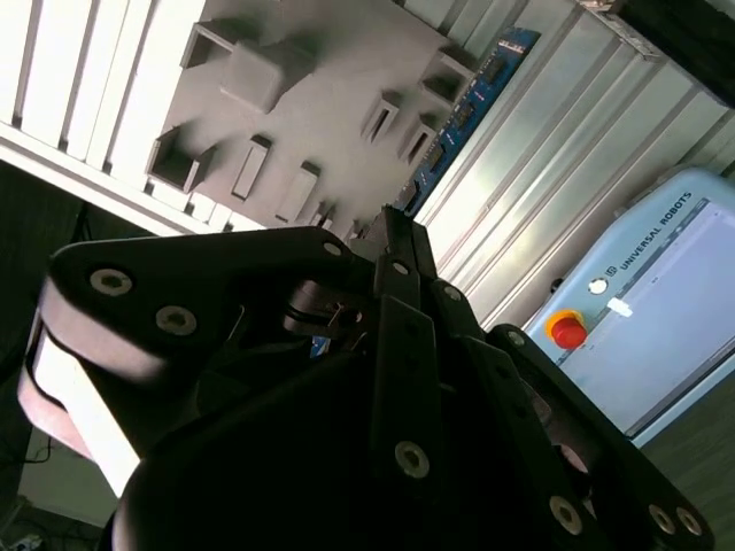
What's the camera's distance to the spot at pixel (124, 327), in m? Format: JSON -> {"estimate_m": 0.069}
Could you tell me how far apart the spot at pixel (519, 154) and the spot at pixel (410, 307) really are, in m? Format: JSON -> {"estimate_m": 0.331}
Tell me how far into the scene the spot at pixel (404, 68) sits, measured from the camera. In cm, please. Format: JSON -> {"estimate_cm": 35.5}
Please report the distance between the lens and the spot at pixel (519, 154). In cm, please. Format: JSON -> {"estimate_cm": 39.2}
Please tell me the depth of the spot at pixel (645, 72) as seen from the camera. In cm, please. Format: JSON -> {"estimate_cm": 35.5}
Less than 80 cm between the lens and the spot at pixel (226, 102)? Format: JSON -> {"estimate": true}
